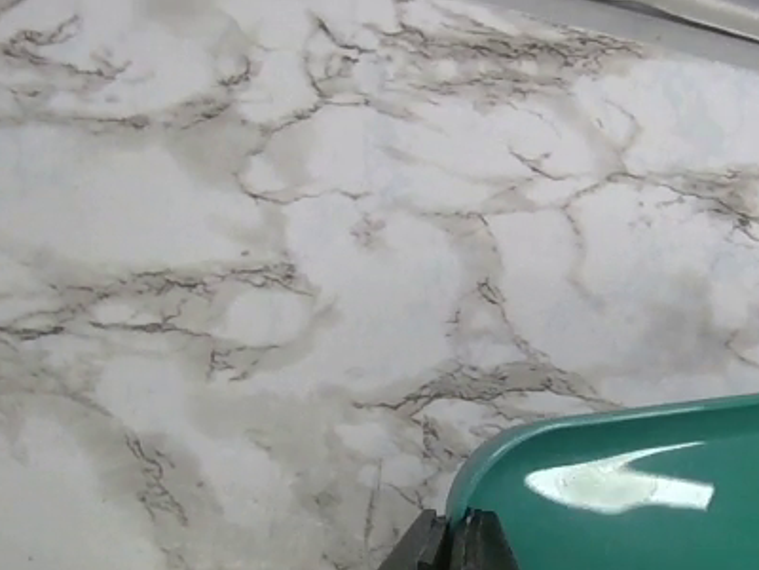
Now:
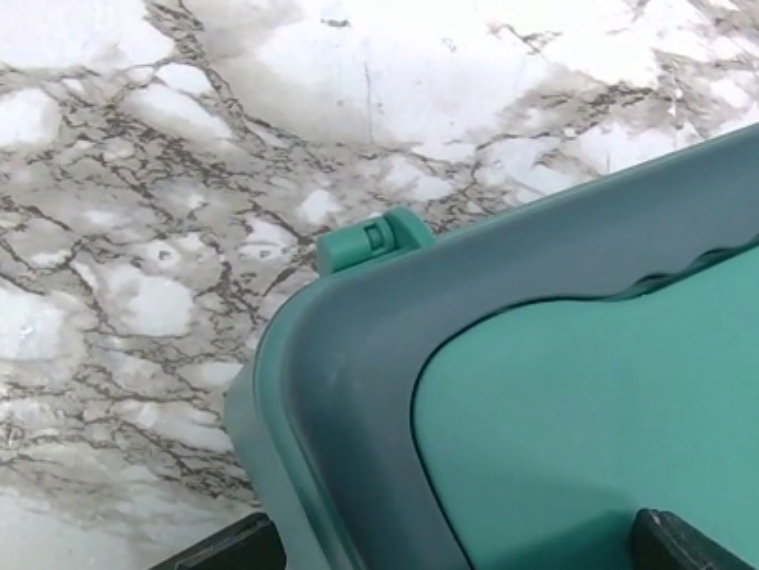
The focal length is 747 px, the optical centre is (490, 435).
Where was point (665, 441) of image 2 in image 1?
out of view
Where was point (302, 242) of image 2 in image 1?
out of view
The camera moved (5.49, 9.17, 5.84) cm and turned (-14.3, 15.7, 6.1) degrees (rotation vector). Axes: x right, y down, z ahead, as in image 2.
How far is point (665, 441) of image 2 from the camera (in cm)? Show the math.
Same point in image 1: out of view, so can't triangulate
Depth by eye ≈ 15.2 cm
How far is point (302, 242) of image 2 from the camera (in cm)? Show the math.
Same point in image 1: out of view, so can't triangulate
Depth by eye ≈ 27.5 cm
